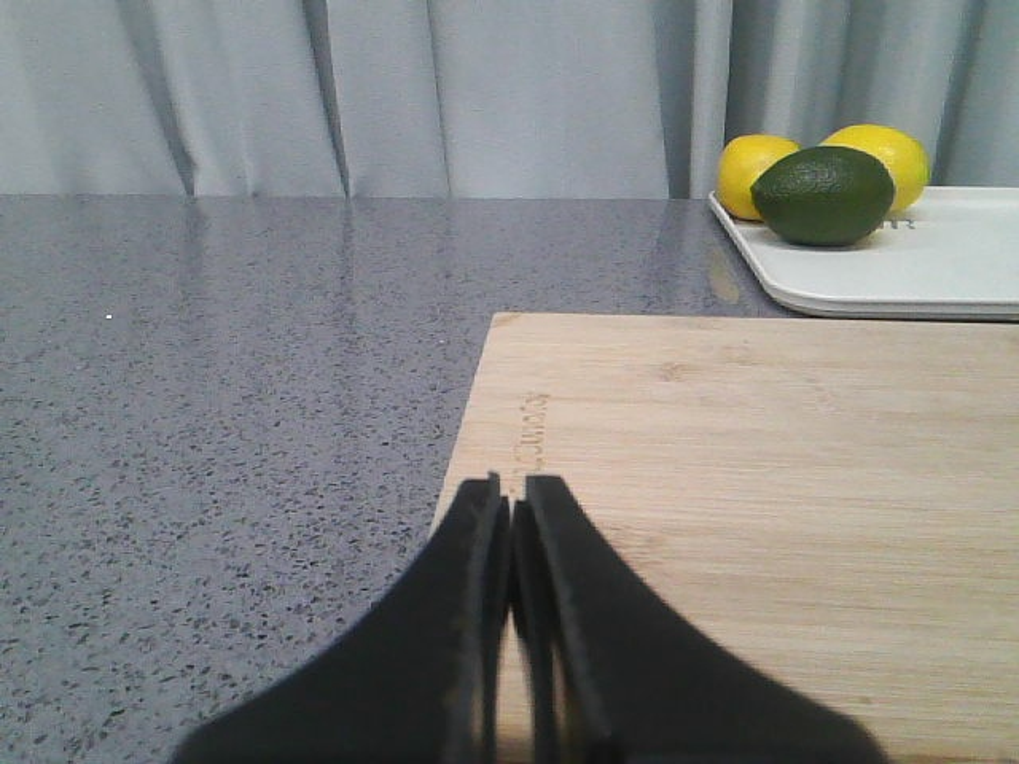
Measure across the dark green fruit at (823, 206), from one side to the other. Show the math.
True span ≈ 6.3 cm
Opposite edges: (823, 147), (823, 245)
Span in pixels = 245 − 147 = 98 px
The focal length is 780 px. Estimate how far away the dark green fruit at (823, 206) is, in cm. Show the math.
Depth = focal length × true span ÷ span in pixels = 780 × 6.3 ÷ 98 = 50.1 cm
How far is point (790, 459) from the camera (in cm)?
25.9
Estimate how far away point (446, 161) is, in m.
0.675
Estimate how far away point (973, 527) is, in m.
0.225
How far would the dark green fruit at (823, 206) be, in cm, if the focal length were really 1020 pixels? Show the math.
Depth = focal length × true span ÷ span in pixels = 1020 × 6.3 ÷ 98 = 65.6 cm
